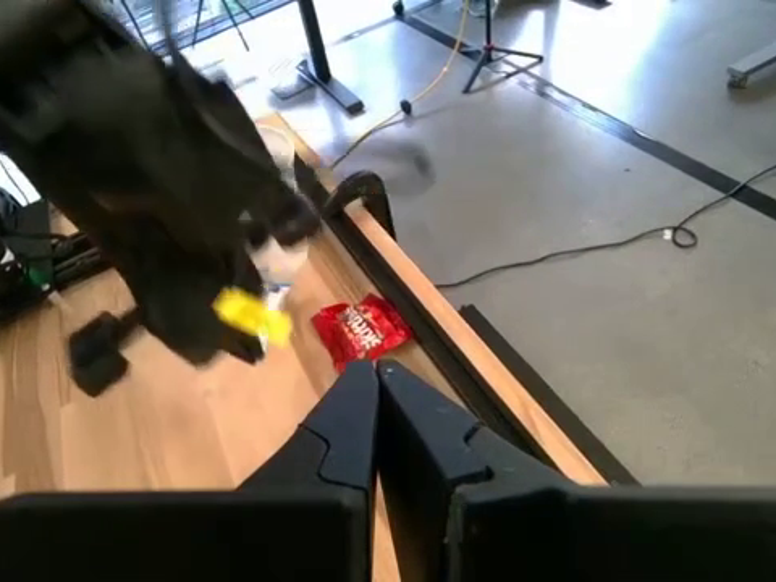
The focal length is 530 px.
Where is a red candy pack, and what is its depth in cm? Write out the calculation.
Position in the image: (361, 330)
Opposite edges: (327, 345), (393, 310)
Apparent size = sqrt((393 - 327)^2 + (345 - 310)^2) = 75 px
True size: about 6.5 cm
Depth = focal length * true size / apparent size = 530 * 6.5 / 75 = 45.9 cm
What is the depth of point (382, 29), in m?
2.963
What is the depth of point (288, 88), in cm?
267.5
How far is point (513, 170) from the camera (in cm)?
190.5
